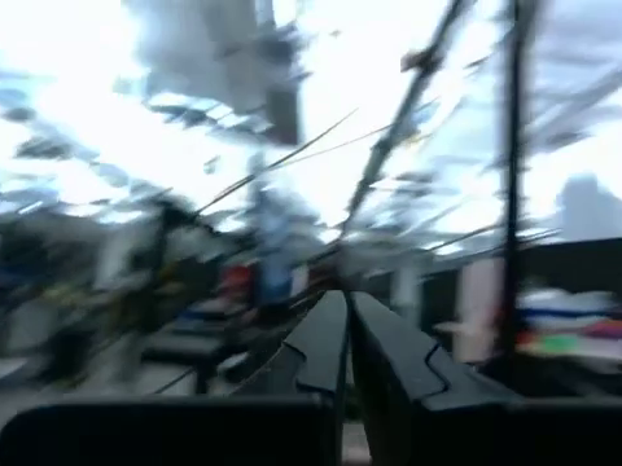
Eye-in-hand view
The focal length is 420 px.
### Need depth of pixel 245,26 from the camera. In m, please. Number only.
2.62

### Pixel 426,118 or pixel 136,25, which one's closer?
pixel 136,25

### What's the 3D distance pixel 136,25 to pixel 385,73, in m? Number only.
1.64

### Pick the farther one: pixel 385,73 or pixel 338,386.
pixel 385,73

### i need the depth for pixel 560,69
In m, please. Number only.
2.56

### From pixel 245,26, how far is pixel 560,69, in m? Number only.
1.96

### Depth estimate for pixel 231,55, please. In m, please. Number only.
2.77

